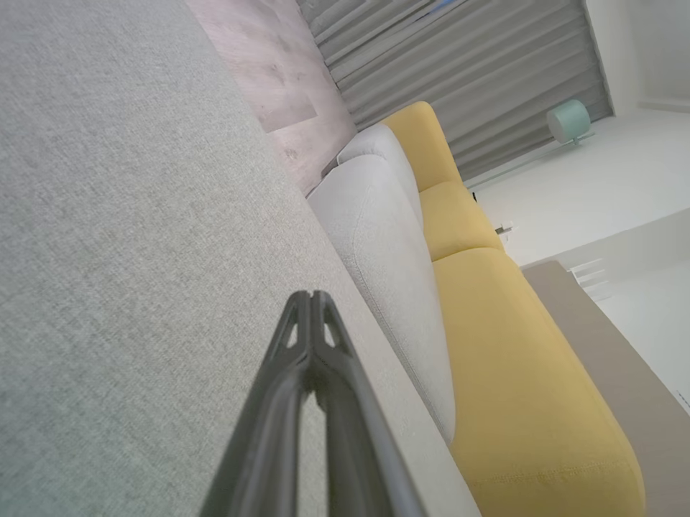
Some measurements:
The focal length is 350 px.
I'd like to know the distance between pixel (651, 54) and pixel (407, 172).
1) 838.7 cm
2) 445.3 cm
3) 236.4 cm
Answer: 3)
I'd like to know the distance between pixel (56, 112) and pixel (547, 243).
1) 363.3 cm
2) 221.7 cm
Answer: 2)
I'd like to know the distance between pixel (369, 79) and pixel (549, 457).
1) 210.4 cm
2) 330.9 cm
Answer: 2)
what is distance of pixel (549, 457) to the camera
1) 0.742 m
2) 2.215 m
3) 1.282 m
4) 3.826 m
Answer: 1)
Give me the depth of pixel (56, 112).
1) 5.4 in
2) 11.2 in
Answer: 1)
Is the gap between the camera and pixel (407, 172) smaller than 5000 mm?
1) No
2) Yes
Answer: 2)
